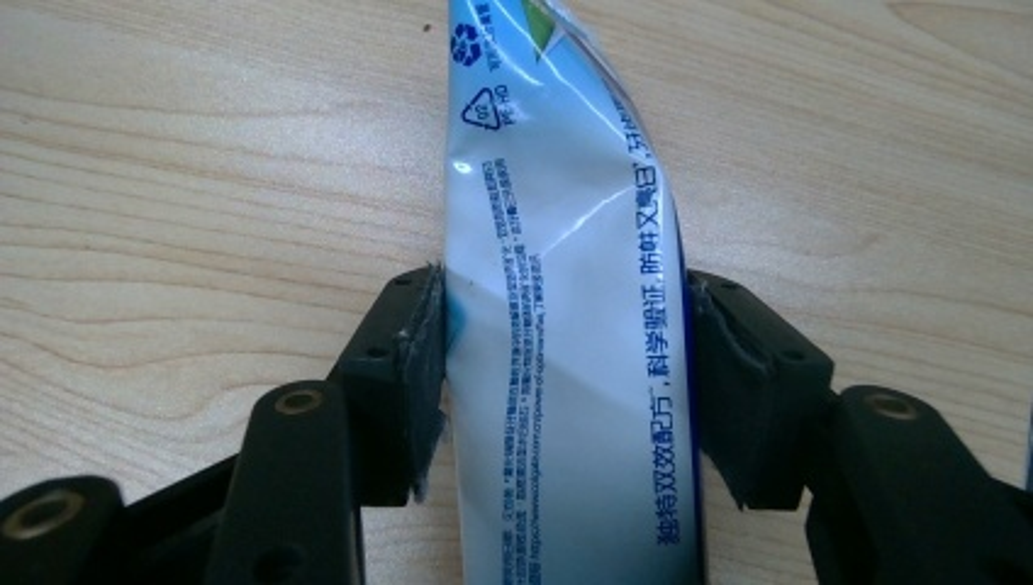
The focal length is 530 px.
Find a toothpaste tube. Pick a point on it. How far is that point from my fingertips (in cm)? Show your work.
Where the fingertips would meet: pixel (557, 323), depth ≈ 11.2 cm
Toothpaste tube: pixel (564, 274), depth ≈ 7.6 cm
Ahead = object depth − fingertip depth = 7.6 − 11.2 = -3.6 cm
Right of the fingertips ≈ -0.2 cm
Down from the fingertips ≈ -0.9 cm
Distance = √(ahead² + right² + down²) = √((-3.6)² + (-0.2)² + (-0.9)²) = 3.7 cm
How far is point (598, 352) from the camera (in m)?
0.073
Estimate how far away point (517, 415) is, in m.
0.084
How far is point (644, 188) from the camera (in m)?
0.073
